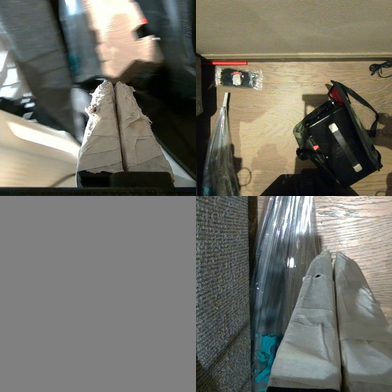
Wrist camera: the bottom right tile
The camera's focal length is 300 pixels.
For this image, determine the depth of the point at (x=220, y=379).
Answer: About 0.316 m
I wonder if the point at (x=225, y=222) is further away from the camera than the sofa seen at (x=203, y=246).
Answer: Yes
How long would a straight line from the point at (x=225, y=222) to the point at (x=261, y=245) be?
Answer: About 0.177 m
Guess how far the point at (x=292, y=236) is from the lens.
Answer: About 0.482 m
Distance of the point at (x=371, y=196) from the lens?
Answer: About 0.498 m
What's the camera depth reading for the point at (x=261, y=245)?
Answer: About 0.486 m
How far is the point at (x=319, y=200) from me, looking through this camera?
Answer: About 0.505 m
